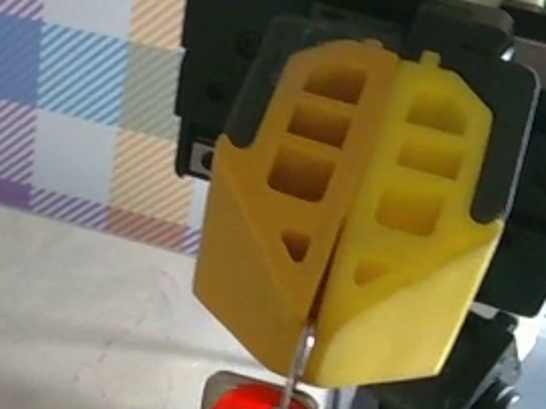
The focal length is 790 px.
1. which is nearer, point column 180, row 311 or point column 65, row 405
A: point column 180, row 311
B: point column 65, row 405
B
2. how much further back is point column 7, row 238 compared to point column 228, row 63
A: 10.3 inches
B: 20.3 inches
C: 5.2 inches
B
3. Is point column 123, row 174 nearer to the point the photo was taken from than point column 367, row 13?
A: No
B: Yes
A
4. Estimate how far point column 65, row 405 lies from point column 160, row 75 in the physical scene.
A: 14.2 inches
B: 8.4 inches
A
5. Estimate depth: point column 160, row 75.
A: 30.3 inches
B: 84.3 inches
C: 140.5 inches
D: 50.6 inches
A
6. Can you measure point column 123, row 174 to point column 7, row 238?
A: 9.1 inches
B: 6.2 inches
B
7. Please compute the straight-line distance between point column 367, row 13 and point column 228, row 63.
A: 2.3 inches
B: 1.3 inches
B
